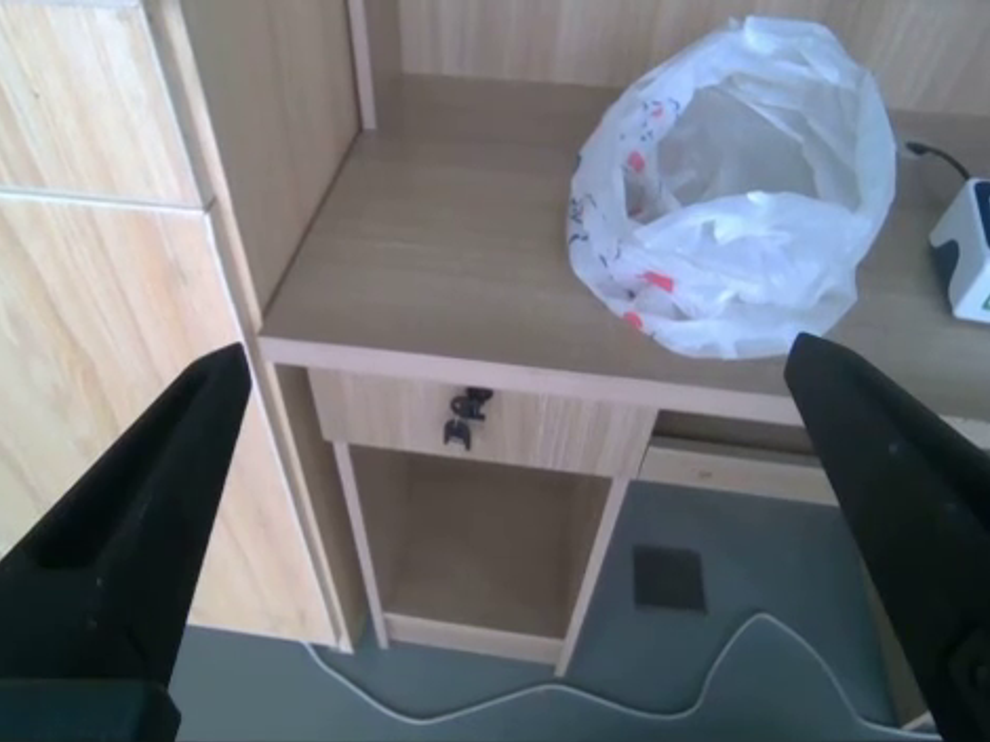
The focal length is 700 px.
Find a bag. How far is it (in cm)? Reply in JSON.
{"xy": [677, 251], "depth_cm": 46.1}
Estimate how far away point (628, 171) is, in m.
0.618
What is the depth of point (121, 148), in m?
0.428
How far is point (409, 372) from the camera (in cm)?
53.4
